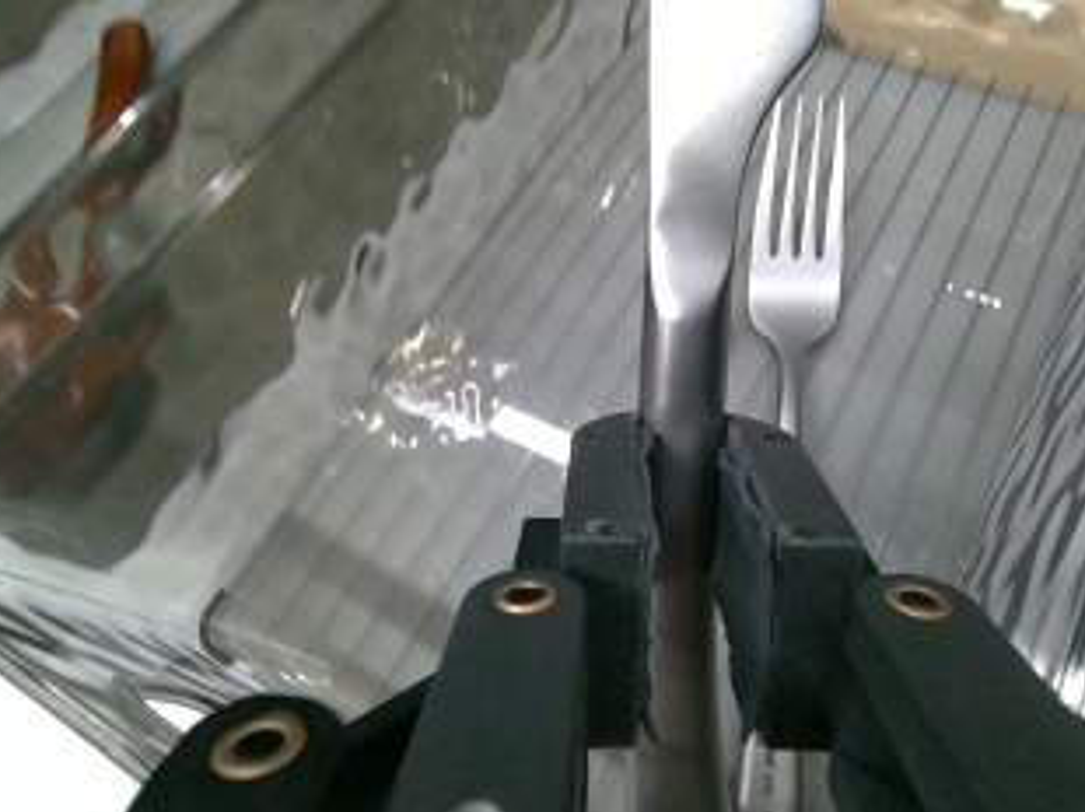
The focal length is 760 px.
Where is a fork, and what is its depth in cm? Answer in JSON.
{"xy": [799, 243], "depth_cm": 20.6}
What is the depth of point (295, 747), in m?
0.055
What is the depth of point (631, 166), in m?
0.226
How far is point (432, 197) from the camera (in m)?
0.198
